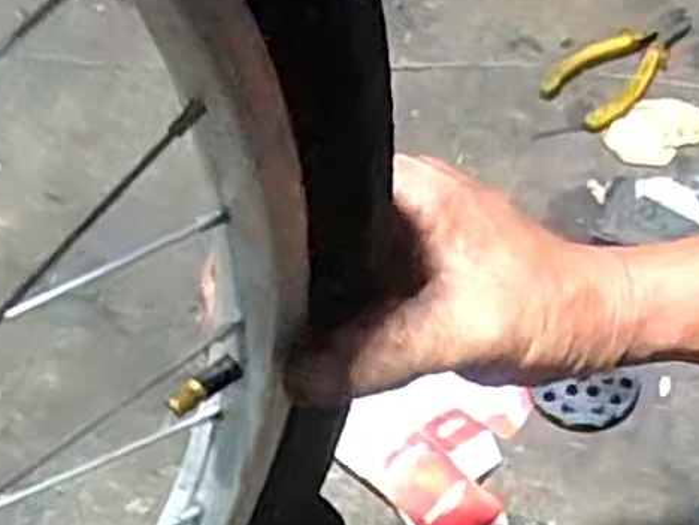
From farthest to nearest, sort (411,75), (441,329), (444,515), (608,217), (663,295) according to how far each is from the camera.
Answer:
1. (411,75)
2. (608,217)
3. (444,515)
4. (663,295)
5. (441,329)

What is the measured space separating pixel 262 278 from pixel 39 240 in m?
0.539

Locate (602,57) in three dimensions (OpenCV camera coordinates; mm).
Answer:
(197, -160, 809)

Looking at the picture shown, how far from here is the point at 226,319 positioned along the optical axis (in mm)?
296

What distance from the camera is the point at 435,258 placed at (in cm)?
31.4

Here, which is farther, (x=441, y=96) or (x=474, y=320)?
(x=441, y=96)

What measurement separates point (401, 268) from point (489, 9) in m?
0.630

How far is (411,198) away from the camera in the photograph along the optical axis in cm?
32.1

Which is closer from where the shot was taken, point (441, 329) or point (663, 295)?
point (441, 329)

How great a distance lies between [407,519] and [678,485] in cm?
18.1

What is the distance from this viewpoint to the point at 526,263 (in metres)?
0.323

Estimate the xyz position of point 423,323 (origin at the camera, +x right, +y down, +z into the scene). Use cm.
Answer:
(2.1, 1.8, 29.9)

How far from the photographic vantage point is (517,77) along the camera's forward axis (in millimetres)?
830

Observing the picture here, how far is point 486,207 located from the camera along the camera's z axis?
0.327m

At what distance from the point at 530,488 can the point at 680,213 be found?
0.237m

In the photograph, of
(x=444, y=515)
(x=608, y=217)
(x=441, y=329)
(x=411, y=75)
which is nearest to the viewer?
(x=441, y=329)

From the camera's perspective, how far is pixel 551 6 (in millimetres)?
887

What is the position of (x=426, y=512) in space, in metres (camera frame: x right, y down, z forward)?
(0.046, 0.150, 0.620)

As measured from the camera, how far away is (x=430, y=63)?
860 millimetres

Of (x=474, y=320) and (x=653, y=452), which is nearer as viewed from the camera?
(x=474, y=320)

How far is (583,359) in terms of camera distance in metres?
0.333

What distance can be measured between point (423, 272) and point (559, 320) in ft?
0.152

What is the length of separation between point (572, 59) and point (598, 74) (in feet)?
0.078
